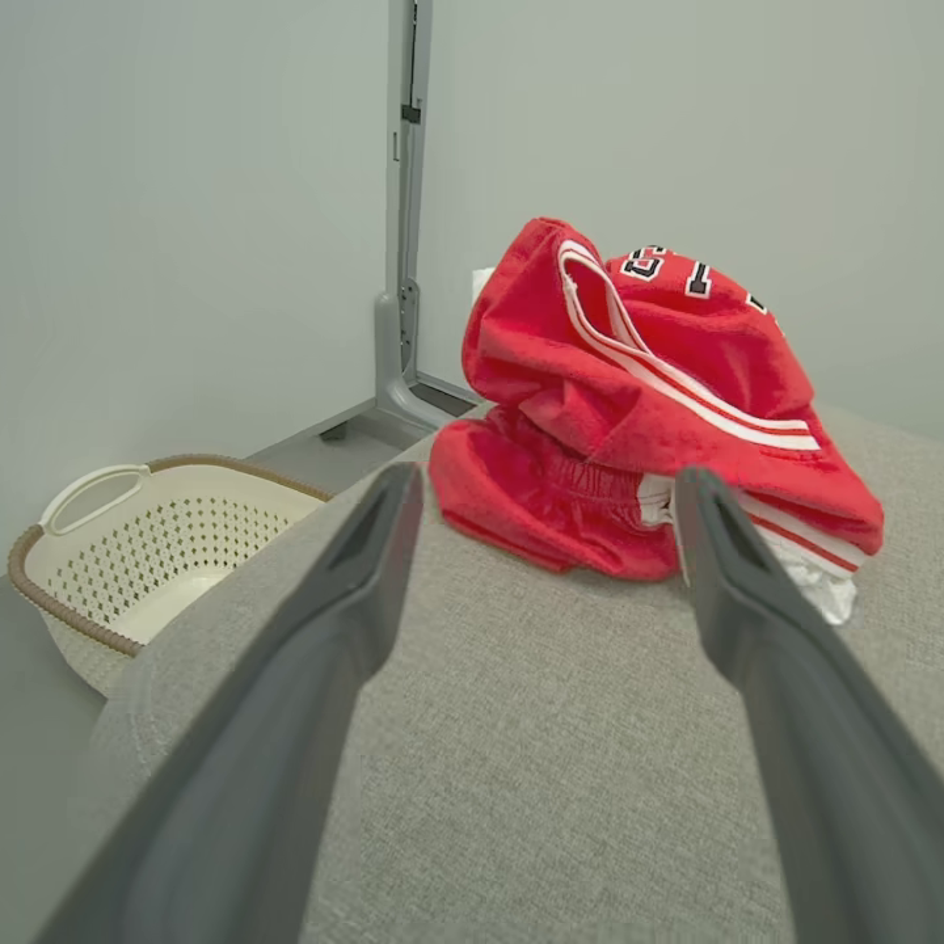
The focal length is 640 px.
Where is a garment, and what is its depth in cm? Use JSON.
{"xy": [633, 407], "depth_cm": 26.3}
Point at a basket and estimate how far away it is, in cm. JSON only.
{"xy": [148, 556], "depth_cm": 67.5}
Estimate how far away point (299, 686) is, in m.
0.07
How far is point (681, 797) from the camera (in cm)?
22.1
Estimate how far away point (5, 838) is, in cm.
45.9
